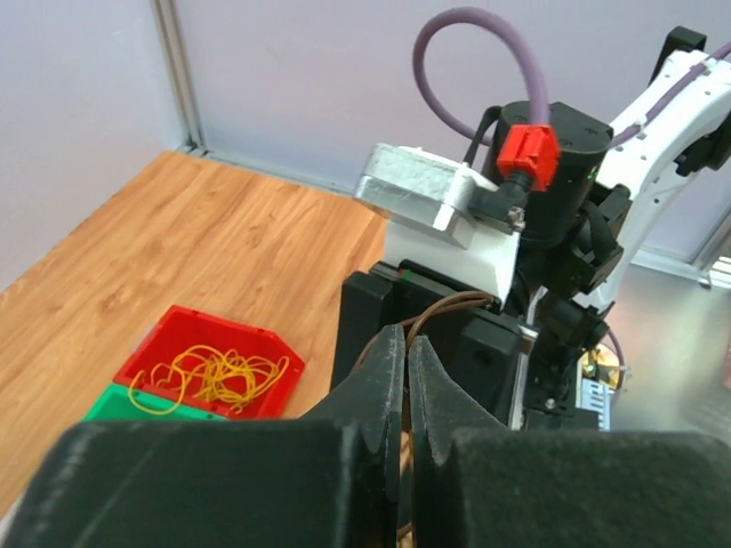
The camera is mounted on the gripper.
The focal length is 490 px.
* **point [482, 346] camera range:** 19.3cm
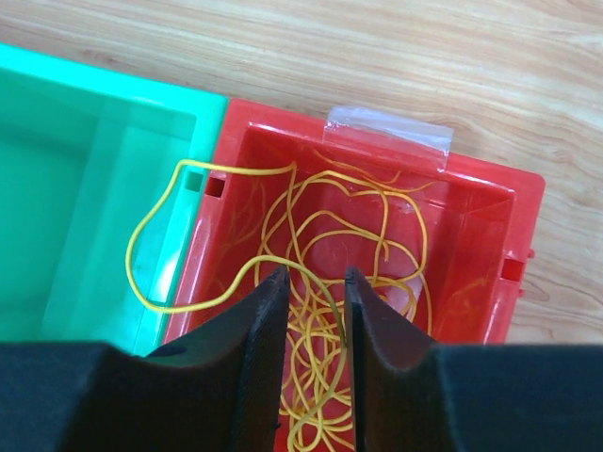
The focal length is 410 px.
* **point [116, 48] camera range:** 25.4cm
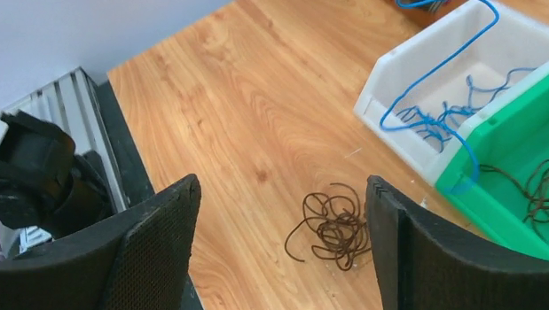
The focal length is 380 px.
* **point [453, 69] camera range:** 43.2cm
